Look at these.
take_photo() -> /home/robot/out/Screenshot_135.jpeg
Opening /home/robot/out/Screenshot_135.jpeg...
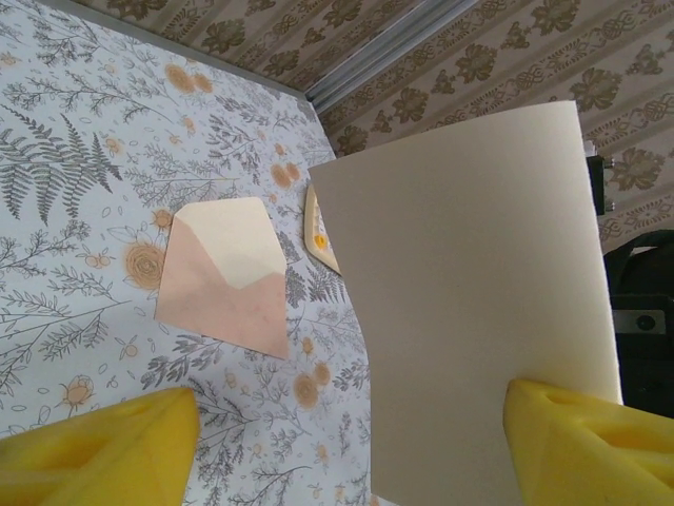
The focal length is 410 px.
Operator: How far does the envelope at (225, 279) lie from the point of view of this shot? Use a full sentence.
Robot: The distance between the lens and the envelope at (225, 279) is 0.432 metres.
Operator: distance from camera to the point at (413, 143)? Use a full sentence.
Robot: The range from the camera to the point at (413, 143) is 0.090 metres.
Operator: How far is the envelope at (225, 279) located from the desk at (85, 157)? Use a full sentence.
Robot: The straight-line distance between the envelope at (225, 279) and the desk at (85, 157) is 0.170 metres.
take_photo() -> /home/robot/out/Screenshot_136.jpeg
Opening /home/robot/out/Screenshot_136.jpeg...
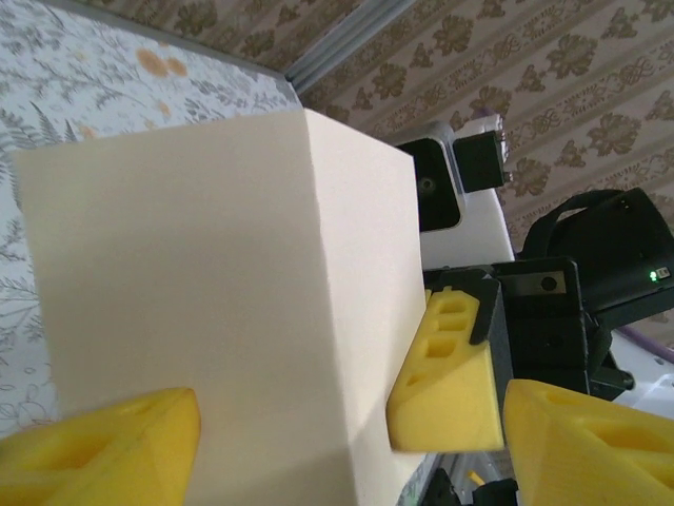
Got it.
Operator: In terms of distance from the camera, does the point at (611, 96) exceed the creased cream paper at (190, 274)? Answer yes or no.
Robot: Yes
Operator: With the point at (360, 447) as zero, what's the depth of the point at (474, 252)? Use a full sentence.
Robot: Along the depth axis, the point at (474, 252) lies beyond the point at (360, 447) by 0.093 metres.
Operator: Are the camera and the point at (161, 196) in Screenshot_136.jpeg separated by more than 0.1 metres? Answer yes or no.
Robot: No
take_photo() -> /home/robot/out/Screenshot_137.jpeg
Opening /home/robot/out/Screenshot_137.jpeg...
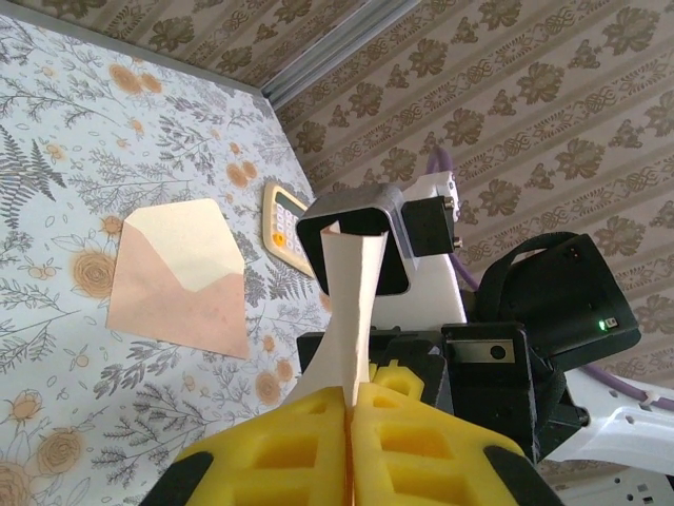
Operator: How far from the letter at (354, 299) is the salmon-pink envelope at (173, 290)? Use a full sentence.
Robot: Between the salmon-pink envelope at (173, 290) and the letter at (354, 299), the distance is 0.380 metres.
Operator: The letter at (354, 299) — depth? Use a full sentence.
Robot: Looking through the camera, the letter at (354, 299) is about 0.083 metres away.
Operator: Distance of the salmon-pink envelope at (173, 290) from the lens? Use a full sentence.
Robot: The distance between the lens and the salmon-pink envelope at (173, 290) is 0.419 metres.
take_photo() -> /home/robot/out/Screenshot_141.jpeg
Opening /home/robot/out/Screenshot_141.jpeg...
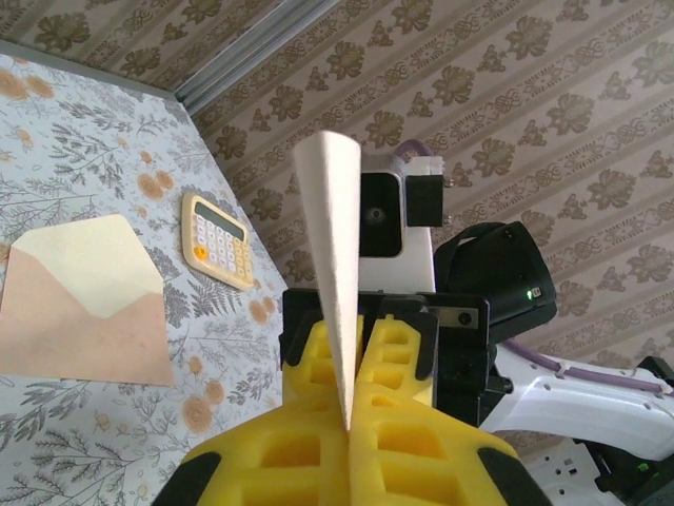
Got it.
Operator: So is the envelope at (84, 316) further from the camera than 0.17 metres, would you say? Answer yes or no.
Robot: Yes
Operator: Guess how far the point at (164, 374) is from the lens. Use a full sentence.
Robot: Seen from the camera, the point at (164, 374) lies at a depth of 0.427 metres.
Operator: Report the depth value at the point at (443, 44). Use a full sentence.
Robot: The point at (443, 44) is at a depth of 0.693 metres.
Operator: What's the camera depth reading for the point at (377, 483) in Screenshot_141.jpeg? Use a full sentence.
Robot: The point at (377, 483) in Screenshot_141.jpeg lies at roughly 0.056 metres from the camera.
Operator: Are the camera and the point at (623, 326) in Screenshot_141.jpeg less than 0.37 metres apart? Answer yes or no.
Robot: No
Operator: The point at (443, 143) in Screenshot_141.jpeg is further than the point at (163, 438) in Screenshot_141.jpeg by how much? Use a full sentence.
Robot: Along the depth axis, the point at (443, 143) in Screenshot_141.jpeg lies beyond the point at (163, 438) in Screenshot_141.jpeg by 0.331 metres.
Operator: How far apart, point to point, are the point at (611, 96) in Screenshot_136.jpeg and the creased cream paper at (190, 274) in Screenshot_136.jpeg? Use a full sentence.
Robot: The point at (611, 96) in Screenshot_136.jpeg and the creased cream paper at (190, 274) in Screenshot_136.jpeg sit about 0.752 metres from each other.
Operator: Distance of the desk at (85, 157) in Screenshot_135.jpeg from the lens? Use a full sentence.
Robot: The depth at the desk at (85, 157) in Screenshot_135.jpeg is 0.355 metres.
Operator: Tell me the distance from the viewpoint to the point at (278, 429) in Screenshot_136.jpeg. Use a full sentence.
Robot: The point at (278, 429) in Screenshot_136.jpeg lies at roughly 0.087 metres from the camera.
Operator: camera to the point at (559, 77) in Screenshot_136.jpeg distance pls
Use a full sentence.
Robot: In camera coordinates, the point at (559, 77) in Screenshot_136.jpeg has a depth of 0.657 metres.
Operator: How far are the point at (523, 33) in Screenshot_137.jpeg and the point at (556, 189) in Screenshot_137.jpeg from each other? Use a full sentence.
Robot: The distance of the point at (523, 33) in Screenshot_137.jpeg from the point at (556, 189) in Screenshot_137.jpeg is about 0.263 metres.
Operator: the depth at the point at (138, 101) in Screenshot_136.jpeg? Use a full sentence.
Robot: The depth at the point at (138, 101) in Screenshot_136.jpeg is 0.457 metres.
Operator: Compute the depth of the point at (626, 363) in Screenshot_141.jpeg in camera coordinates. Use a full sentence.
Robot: The point at (626, 363) in Screenshot_141.jpeg sits 0.714 metres from the camera.
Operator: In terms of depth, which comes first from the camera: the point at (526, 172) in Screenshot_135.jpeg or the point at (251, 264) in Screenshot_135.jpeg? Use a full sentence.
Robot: Between the point at (526, 172) in Screenshot_135.jpeg and the point at (251, 264) in Screenshot_135.jpeg, the one closer to the camera is the point at (526, 172) in Screenshot_135.jpeg.
